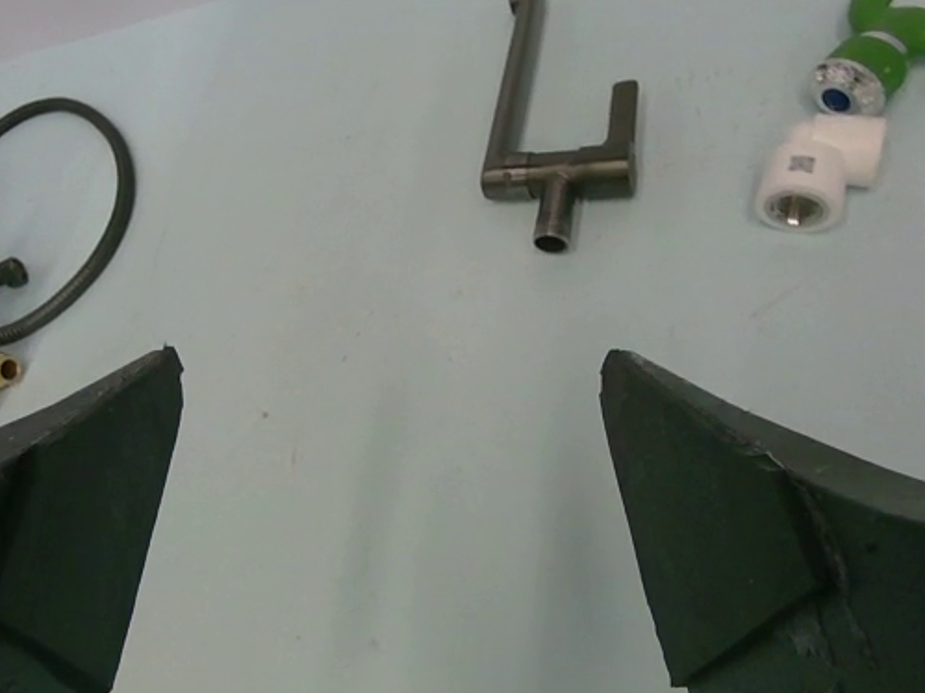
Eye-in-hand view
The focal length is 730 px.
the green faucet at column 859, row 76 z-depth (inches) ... 14.0
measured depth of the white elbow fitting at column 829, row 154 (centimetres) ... 33.6
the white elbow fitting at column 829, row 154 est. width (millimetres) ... 35
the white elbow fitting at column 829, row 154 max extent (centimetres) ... 6.4
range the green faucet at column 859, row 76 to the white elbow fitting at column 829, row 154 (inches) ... 2.2
